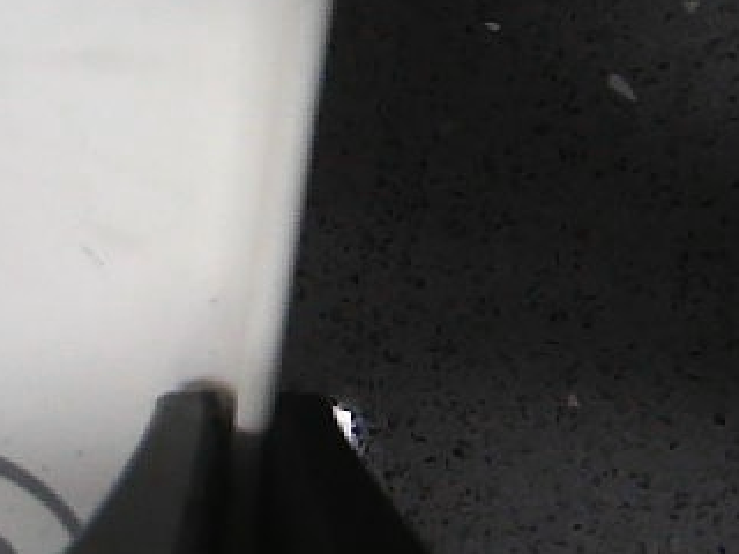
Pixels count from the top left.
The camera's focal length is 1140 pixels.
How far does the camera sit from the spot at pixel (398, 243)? 26.3cm.
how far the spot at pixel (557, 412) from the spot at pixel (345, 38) 9.7cm.
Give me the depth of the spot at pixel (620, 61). 25.5cm.
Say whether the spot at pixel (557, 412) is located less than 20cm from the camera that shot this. No.
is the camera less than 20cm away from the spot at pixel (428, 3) No.
